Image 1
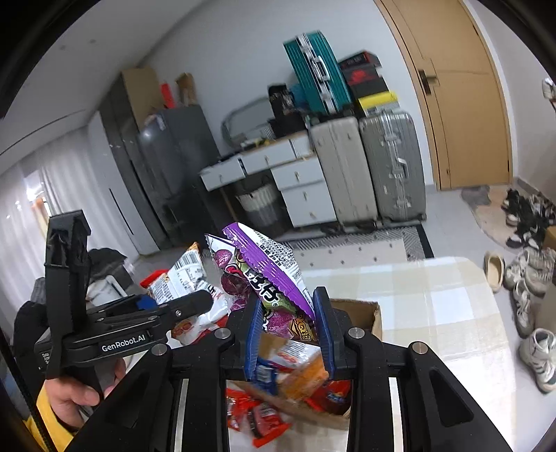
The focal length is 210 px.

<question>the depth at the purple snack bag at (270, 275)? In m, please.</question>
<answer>0.124</answer>
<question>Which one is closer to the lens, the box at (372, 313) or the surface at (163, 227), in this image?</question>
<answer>box at (372, 313)</answer>
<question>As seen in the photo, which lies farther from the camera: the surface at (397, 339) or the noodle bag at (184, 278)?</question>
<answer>surface at (397, 339)</answer>
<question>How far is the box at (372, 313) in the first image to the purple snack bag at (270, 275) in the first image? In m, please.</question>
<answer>0.240</answer>
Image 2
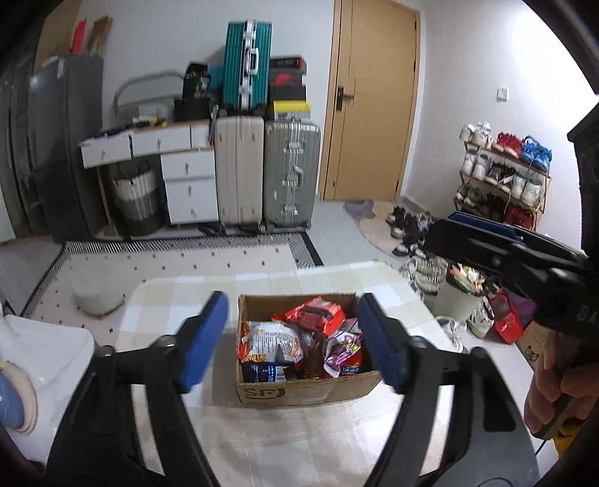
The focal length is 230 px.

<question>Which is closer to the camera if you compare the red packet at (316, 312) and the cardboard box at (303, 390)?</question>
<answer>cardboard box</answer>
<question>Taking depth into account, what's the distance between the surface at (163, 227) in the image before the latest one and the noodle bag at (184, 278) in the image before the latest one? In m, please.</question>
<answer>3.130</answer>
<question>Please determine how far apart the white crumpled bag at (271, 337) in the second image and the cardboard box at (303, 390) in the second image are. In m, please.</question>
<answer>0.116</answer>
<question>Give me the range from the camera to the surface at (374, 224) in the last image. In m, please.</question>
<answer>2.318</answer>
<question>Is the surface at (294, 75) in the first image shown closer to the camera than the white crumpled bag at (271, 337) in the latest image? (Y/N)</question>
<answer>N</answer>
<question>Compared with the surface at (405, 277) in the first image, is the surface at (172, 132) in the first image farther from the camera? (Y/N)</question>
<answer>Y</answer>
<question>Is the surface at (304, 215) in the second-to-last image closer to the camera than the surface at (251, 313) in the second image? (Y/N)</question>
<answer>N</answer>
